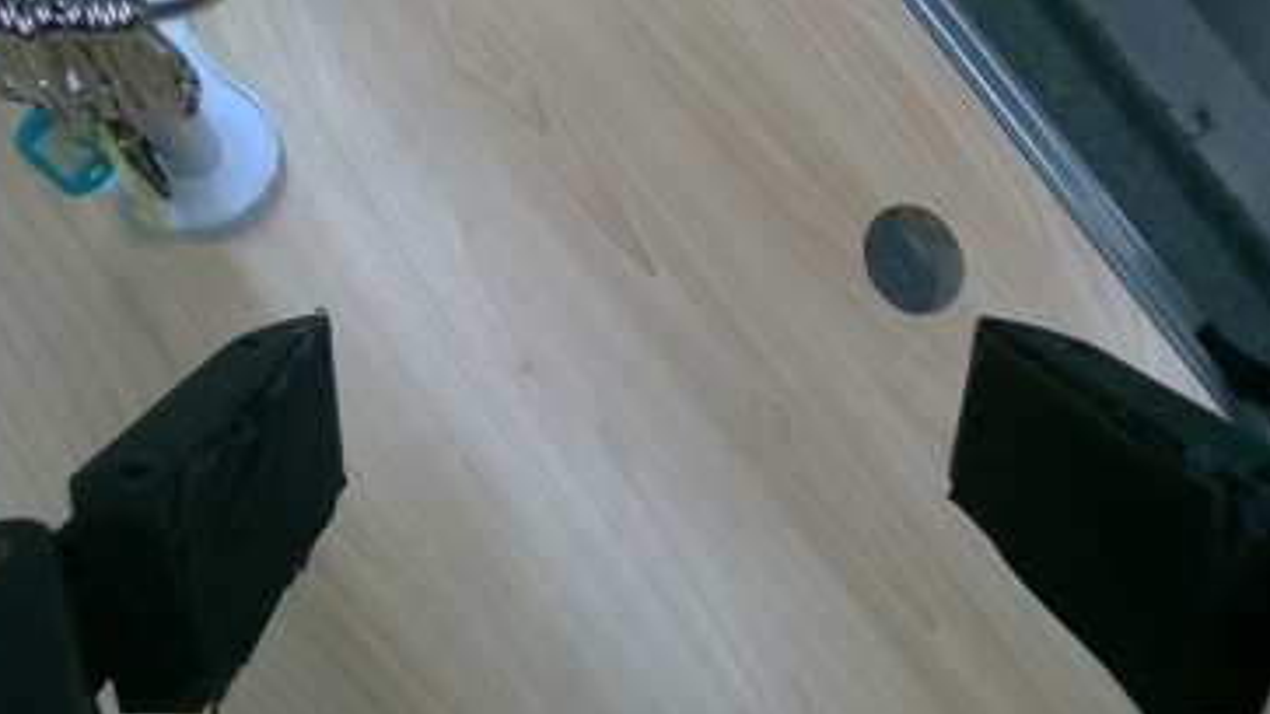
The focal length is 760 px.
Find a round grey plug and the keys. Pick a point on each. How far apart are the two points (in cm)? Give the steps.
Round grey plug: pixel (914, 257), depth ~ 33.5 cm
Keys: pixel (85, 78), depth ~ 17.9 cm
Offset in the image plane ~ 26.7 cm
Depth offset = 33.5 - 17.9 = 15.6 cm
Straight-line distance = sqrt(offset in the image plane**2 + depth offset**2) = sqrt(26.7**2 + 15.6**2) = 30.9 cm
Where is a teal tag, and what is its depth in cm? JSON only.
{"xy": [47, 155], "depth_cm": 20.1}
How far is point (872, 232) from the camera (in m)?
0.329
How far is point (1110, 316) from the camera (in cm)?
34.8
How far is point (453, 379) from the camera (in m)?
0.272
